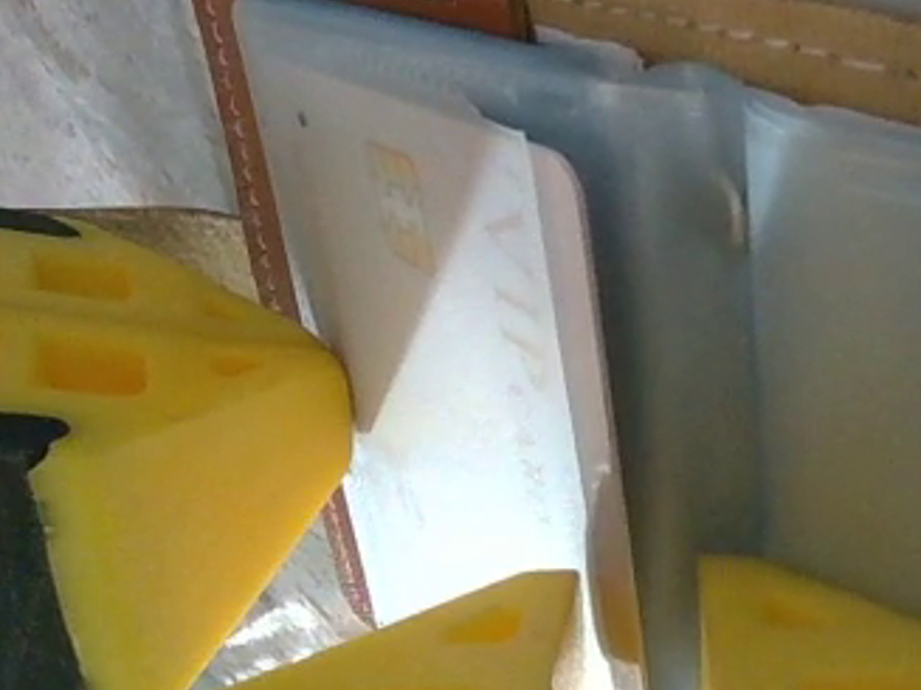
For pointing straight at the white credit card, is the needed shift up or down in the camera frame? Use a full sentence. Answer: For the jaws to point directly at the white credit card, the camera frame direction is up.
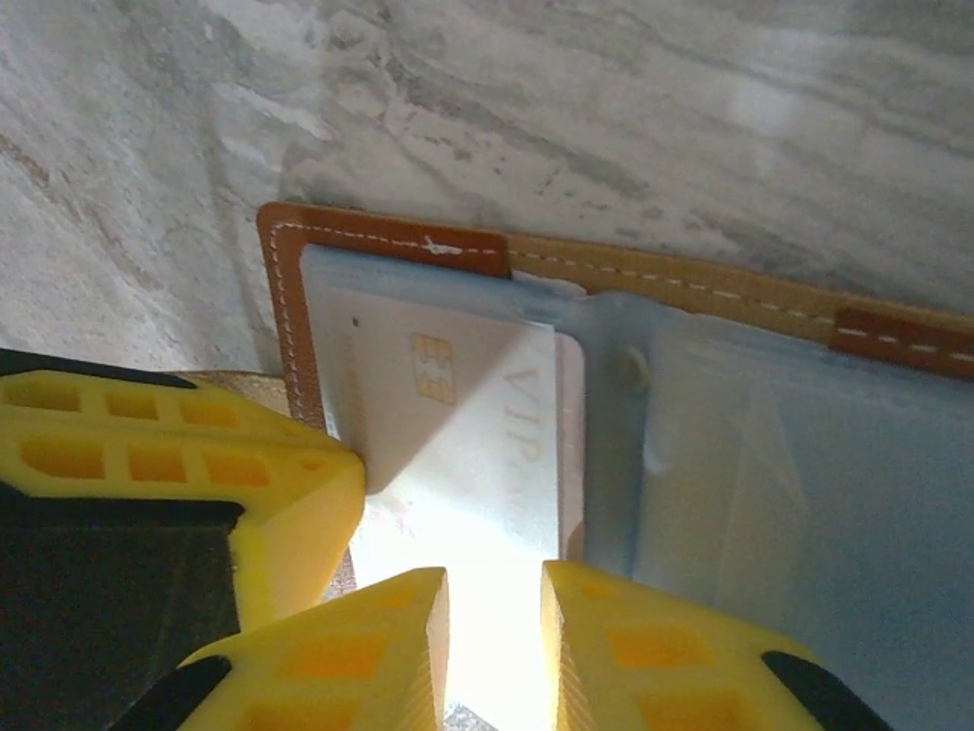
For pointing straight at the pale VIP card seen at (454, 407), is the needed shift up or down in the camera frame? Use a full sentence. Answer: For the jaws to point directly at the pale VIP card seen at (454, 407), the camera frame direction is up.
